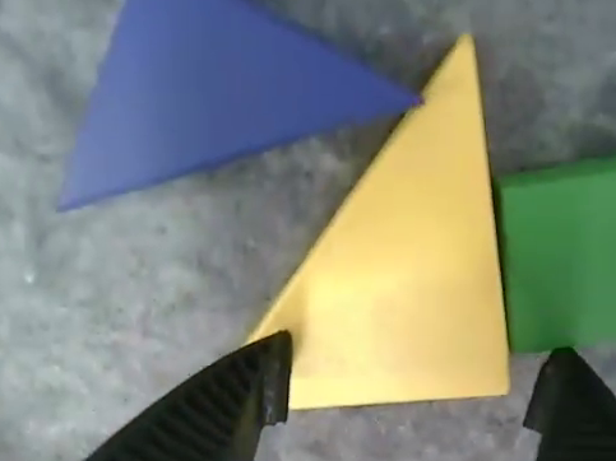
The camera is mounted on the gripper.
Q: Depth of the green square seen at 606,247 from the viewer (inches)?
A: About 3.9 in.
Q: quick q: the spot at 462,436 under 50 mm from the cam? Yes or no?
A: No.
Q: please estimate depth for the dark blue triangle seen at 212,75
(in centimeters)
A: The camera is 9.0 cm from the dark blue triangle seen at 212,75.
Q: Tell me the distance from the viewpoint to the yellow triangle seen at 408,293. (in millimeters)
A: Maybe 111 mm.
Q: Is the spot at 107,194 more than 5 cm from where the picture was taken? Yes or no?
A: Yes.
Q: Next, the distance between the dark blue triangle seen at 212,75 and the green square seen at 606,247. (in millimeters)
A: The distance is about 71 mm.
